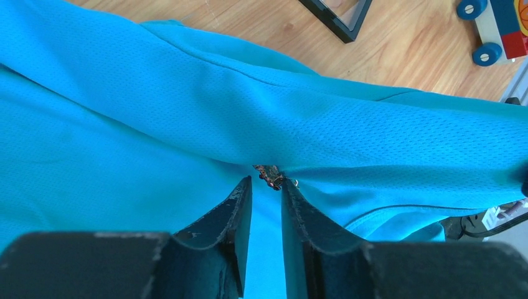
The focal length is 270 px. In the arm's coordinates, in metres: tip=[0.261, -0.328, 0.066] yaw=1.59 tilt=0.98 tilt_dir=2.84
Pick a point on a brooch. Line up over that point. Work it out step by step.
Brooch: at (269, 176)
Where the gripper would land: (266, 183)
Error right in the image ≈ -0.001 m
Error up in the image ≈ 0.005 m
Image right, in the arm's axes = (cos(yaw), sin(yaw)) = (cos(1.59), sin(1.59)) = (-0.019, 1.000)
Image up, in the arm's axes = (-sin(yaw), cos(yaw)) = (-1.000, -0.019)
Move = error right × image right + error up × image up = -0.001 × (-0.019, 1.000) + 0.005 × (-1.000, -0.019) = (-0.005, -0.001) m
New position = tip + move = (0.261, -0.328) + (-0.005, -0.001) = (0.256, -0.329) m
Length of the move = √((-0.005)² + (-0.001)²) = 0.005 m
Lined up already (within 0.02 m)? 0.005 < 0.02, so yes
